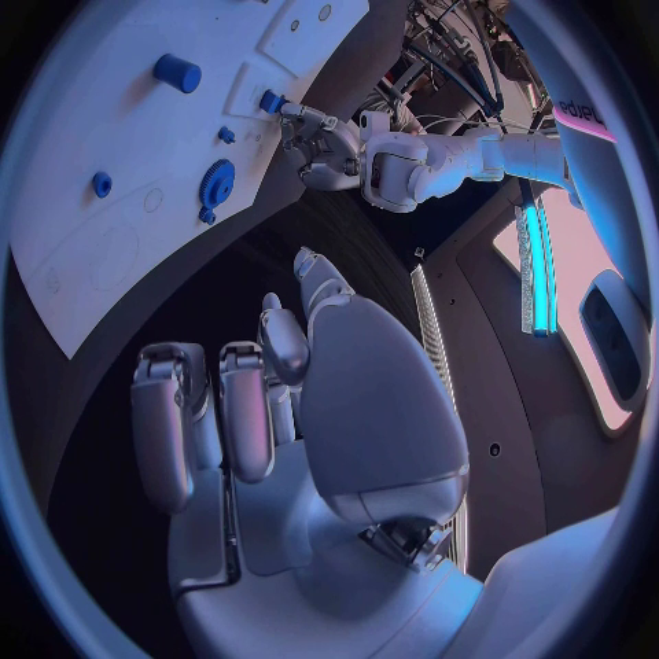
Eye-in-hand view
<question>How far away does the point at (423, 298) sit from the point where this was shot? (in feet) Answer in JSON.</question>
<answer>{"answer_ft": 8.3}</answer>
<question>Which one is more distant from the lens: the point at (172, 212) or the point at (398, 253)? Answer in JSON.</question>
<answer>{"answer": "point at (398, 253)"}</answer>
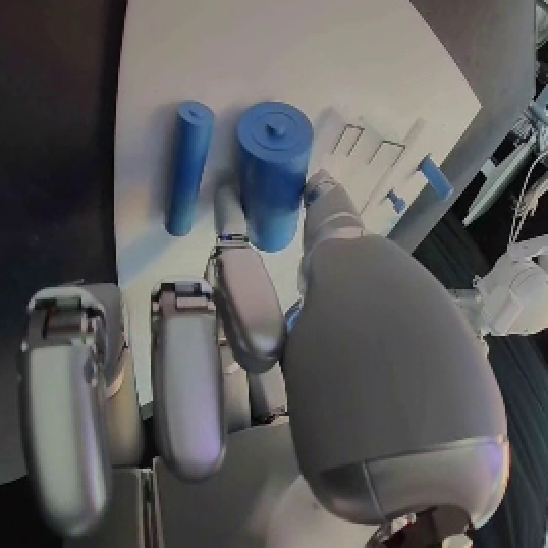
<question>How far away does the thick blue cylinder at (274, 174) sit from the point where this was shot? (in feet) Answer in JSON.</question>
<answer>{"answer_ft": 0.3}</answer>
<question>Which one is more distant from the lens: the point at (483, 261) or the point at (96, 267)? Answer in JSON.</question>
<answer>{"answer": "point at (483, 261)"}</answer>
